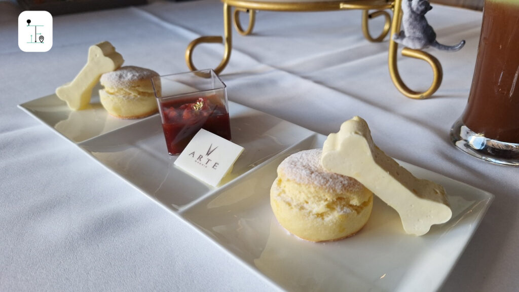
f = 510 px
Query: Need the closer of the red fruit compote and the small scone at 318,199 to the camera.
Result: The small scone
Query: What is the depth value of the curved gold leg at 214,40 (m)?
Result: 0.509 m
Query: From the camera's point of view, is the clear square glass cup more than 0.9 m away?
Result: Nope
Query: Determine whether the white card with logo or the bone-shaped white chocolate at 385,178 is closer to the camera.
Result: The bone-shaped white chocolate
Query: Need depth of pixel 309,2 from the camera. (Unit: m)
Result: 0.423 m
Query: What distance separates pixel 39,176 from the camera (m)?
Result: 0.351 m
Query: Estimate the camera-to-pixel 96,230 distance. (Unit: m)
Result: 0.302 m
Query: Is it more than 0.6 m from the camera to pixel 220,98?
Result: Nope
